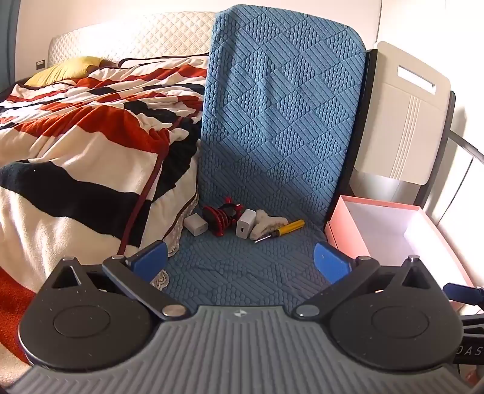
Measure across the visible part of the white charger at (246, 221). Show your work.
True span ≈ 7.3 cm
Endpoints: (238, 236), (253, 210)
Span in the image = √((253 - 238)² + (236 - 210)²) = 30 px
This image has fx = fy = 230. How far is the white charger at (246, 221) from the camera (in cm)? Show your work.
Depth = focal length · true span / span in the image = 230 · 7.3 / 30 = 56.0 cm
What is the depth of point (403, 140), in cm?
48.3
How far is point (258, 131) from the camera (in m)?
0.523
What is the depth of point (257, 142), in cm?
53.5
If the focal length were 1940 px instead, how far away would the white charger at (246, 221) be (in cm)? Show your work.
Depth = focal length · true span / span in the image = 1940 · 7.3 / 30 = 472.1 cm
